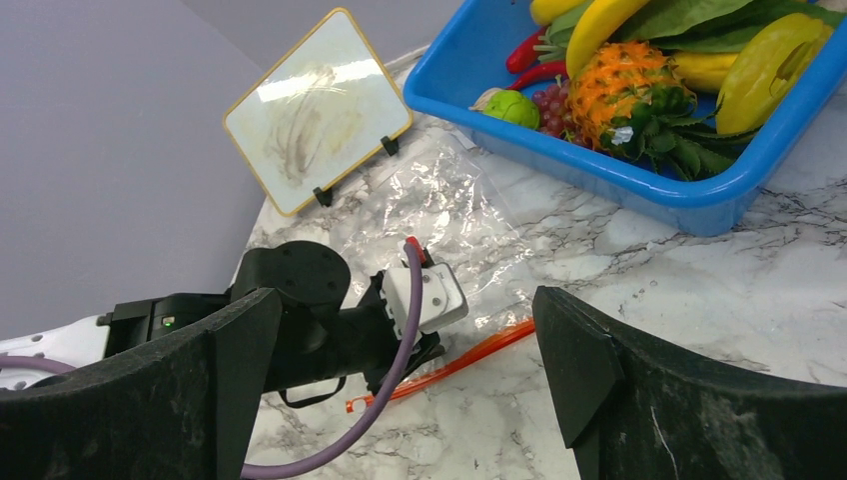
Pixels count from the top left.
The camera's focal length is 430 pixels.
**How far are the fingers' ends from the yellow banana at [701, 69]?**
0.390 meters

